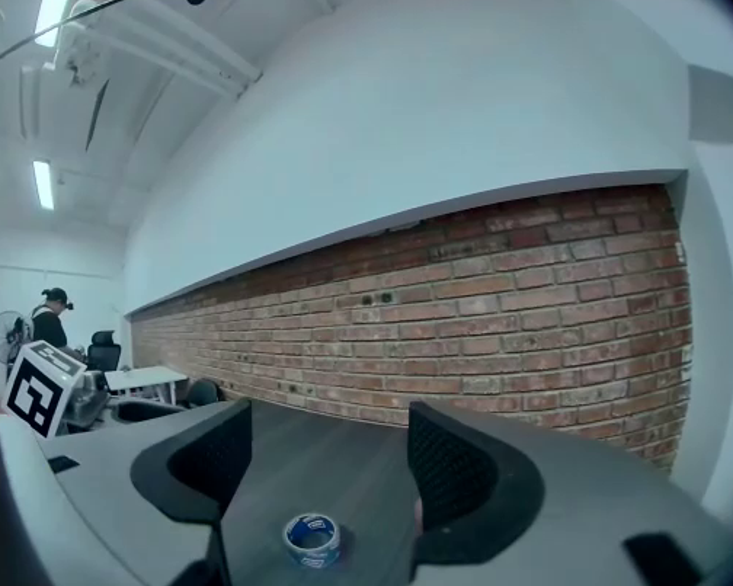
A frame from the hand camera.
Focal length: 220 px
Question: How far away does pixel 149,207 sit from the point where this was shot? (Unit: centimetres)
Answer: I'd say 179.6 cm.

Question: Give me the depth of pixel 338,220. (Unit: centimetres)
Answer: 68.7 cm.

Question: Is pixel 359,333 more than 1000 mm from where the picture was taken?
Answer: No.

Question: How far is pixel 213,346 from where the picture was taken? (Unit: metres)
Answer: Roughly 1.153 m.

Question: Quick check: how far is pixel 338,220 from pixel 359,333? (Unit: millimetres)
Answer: About 399 mm apart.

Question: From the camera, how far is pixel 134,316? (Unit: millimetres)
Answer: Close to 2165 mm.

